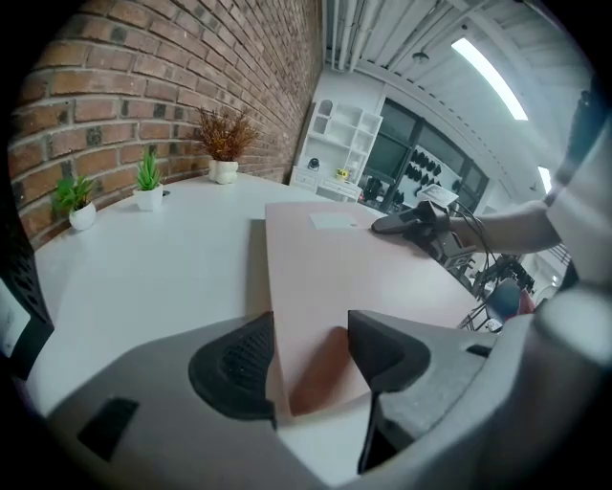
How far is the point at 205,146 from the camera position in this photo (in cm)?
36.5

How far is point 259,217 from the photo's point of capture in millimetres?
313

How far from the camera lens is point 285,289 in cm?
11.6

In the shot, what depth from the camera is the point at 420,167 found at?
246.8 cm

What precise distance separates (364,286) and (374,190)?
324.3 centimetres

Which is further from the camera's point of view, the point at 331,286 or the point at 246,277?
the point at 246,277

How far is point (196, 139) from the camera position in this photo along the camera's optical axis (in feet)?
1.27

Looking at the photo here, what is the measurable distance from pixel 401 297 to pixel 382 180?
3.14m

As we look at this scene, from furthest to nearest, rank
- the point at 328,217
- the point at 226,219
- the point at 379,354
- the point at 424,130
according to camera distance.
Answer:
the point at 424,130 → the point at 226,219 → the point at 328,217 → the point at 379,354

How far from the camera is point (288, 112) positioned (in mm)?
1144

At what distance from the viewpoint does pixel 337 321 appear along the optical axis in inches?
4.00

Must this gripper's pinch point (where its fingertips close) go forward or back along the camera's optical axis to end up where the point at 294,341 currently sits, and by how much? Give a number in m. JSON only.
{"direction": "back", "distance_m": 0.020}

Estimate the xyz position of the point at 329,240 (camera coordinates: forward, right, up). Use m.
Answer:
(0.160, 0.023, 0.000)

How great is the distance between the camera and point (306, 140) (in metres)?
1.96

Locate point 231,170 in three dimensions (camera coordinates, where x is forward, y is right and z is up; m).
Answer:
(0.446, -0.272, 0.249)

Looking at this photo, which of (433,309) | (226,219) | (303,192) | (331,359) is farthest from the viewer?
(303,192)

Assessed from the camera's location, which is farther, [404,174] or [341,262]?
[404,174]

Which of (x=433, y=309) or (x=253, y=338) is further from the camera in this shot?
(x=433, y=309)

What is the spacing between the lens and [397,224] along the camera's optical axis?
0.22 m

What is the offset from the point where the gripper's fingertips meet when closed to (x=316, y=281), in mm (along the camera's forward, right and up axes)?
(13, -1, 18)

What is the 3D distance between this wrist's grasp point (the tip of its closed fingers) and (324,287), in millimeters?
18

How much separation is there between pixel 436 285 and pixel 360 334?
0.12 m

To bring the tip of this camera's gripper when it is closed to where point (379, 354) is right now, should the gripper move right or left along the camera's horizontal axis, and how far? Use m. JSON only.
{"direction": "right", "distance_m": 0.029}

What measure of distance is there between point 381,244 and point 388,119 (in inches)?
127.51

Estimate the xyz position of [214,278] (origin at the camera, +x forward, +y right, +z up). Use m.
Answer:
(0.151, -0.112, -0.045)

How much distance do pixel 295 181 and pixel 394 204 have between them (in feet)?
7.71

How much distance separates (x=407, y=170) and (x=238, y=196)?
343.4cm
